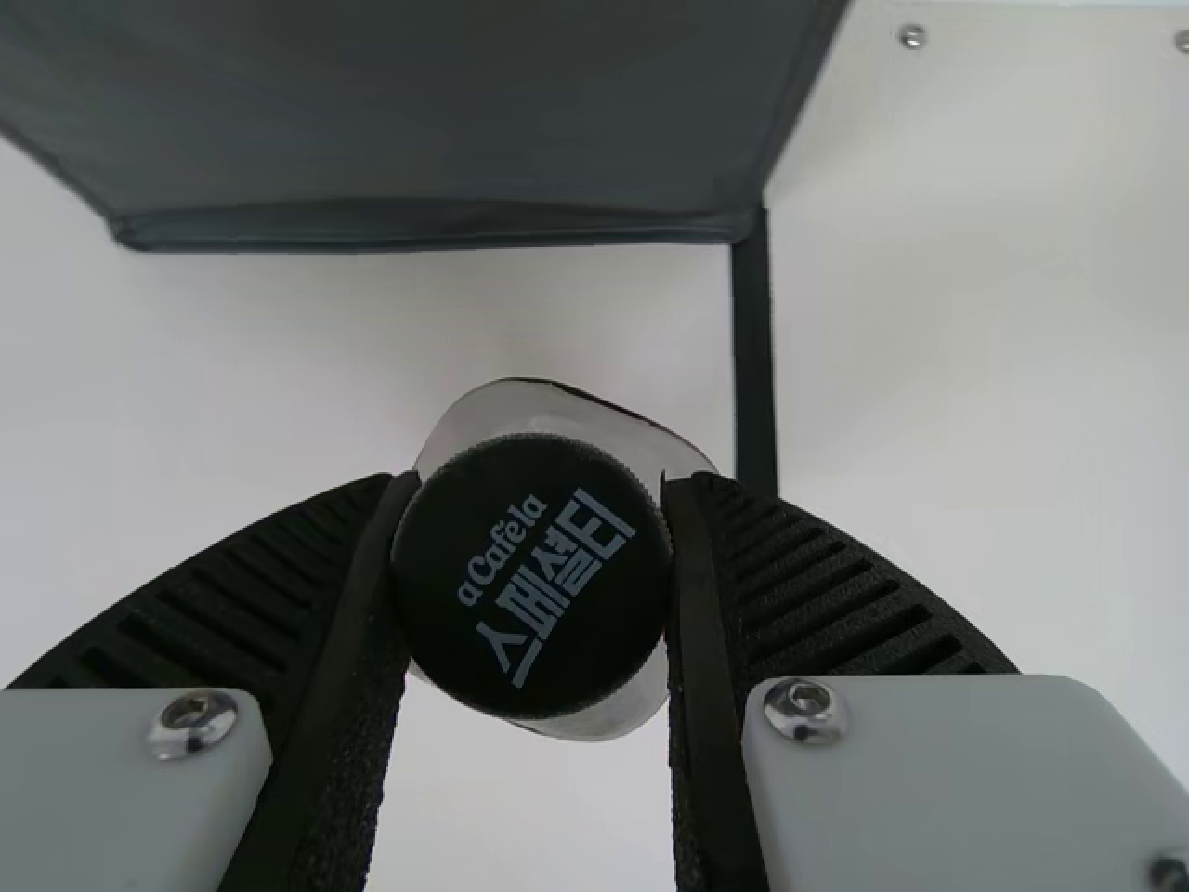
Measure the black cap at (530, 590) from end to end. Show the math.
Physical span ~ 3.6 cm
Edges: (530, 435), (530, 718)
Apparent span = 718 - 435 = 283 px
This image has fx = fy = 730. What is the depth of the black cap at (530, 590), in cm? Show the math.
Depth = focal length * physical span / apparent span = 730 * 3.6 / 283 = 9.3 cm
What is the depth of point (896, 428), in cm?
32.7
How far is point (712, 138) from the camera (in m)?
0.266
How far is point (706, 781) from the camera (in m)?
0.063
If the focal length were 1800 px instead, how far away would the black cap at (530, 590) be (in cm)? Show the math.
Depth = focal length * physical span / apparent span = 1800 * 3.6 / 283 = 22.9 cm
